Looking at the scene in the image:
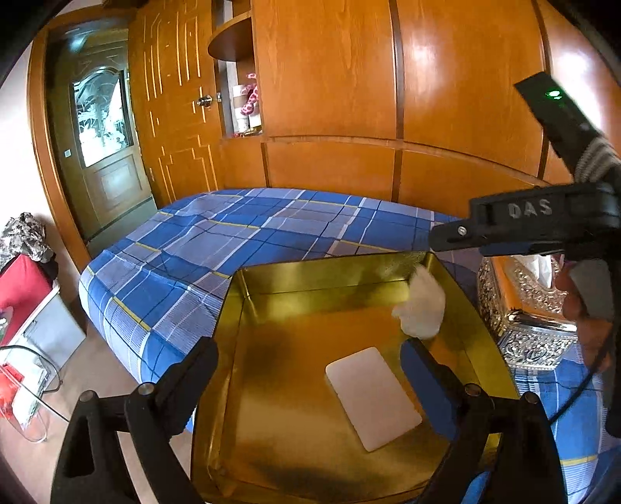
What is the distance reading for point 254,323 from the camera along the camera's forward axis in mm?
299

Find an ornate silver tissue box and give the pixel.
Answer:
[531, 314]

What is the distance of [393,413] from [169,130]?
173.4 cm

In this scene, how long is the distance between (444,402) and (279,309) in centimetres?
26.6

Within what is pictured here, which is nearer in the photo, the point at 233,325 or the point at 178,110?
the point at 233,325

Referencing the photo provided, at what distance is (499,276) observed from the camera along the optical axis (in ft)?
0.674

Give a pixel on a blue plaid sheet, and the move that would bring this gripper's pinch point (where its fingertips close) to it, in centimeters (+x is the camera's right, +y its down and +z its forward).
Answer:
[233, 233], offset (-16.4, -11.7, 36.4)

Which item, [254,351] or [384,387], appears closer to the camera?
[384,387]

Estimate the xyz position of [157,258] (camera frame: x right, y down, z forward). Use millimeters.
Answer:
(-328, -28, 441)

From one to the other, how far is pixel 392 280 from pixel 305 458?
25.9 cm

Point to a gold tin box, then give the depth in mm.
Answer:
(248, 295), 331 mm

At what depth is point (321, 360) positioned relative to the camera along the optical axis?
250mm

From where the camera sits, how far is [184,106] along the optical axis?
1016mm

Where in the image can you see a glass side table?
[27,388]

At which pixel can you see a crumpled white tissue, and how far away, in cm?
[420,306], 24.4 cm

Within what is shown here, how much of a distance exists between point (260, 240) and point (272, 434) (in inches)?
13.93

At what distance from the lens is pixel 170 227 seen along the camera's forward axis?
1.828 feet

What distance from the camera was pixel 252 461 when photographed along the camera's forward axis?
163 millimetres

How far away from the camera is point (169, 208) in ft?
2.226

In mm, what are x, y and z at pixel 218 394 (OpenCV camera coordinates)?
(-90, 123, 203)

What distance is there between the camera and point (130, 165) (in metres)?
2.377

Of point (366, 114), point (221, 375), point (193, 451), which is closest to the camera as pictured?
point (193, 451)
